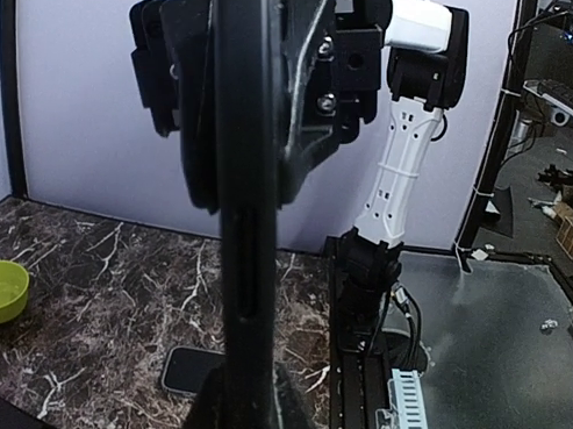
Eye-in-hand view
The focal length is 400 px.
If the gripper moves 63 cm in the direction it points, is it still short of the phone at pixel column 187, row 366, or not? (yes/no)
Answer: No.
How far does the phone at pixel column 187, row 366 sit to either side of the jaws (cm)? No need to be exact. Positive means right.
Answer: -7
